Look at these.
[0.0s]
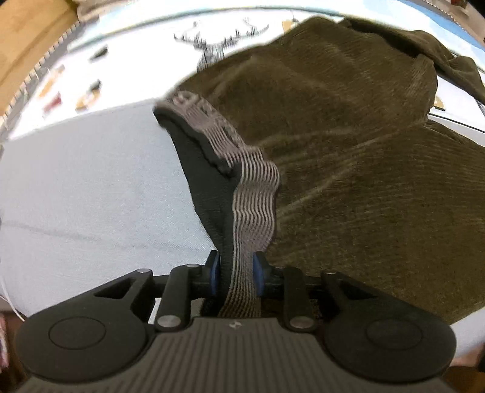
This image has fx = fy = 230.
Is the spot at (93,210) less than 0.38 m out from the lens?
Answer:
Yes.
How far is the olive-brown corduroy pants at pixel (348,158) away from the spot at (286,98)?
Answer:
Close to 0.085 m.
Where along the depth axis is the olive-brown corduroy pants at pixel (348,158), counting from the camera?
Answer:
The camera is 0.180 m from the olive-brown corduroy pants at pixel (348,158).
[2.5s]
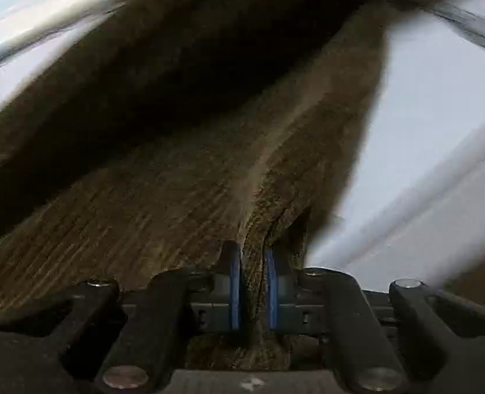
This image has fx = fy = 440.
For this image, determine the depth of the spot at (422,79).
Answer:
Roughly 0.277 m from the viewpoint.
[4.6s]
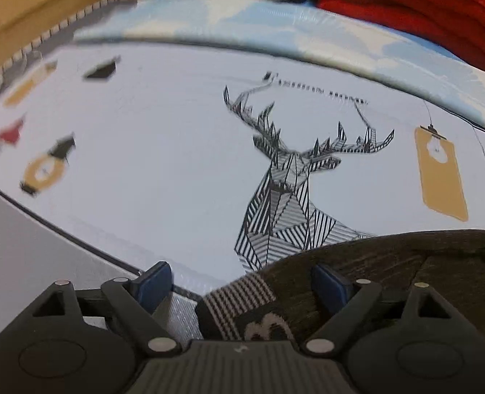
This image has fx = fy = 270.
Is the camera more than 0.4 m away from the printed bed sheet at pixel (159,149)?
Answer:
No.
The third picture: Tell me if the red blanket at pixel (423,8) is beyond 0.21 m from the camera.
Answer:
Yes.
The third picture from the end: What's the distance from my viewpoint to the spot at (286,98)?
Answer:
Somewhere near 0.205 m.
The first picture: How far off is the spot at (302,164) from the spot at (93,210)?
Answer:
Just about 0.242 m.
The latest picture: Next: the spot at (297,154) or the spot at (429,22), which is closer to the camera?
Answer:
The spot at (297,154), I think.
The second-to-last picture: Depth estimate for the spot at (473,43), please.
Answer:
Approximately 0.298 m.
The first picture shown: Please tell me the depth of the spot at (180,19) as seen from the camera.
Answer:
Depth: 0.402 m.
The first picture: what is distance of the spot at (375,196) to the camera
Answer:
Approximately 0.166 m.
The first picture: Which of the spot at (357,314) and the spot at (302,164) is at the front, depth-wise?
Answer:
The spot at (357,314).
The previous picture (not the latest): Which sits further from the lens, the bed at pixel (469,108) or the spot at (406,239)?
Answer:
The bed at pixel (469,108) sits farther back.
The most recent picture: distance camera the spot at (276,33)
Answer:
It's roughly 0.373 m from the lens.
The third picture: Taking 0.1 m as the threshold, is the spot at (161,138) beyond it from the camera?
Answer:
Yes.
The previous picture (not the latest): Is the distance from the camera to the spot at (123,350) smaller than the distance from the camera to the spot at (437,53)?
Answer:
Yes.
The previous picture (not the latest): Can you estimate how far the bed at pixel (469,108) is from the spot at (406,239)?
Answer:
About 0.119 m.
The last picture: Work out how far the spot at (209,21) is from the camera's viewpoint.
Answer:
It's about 0.401 m away.
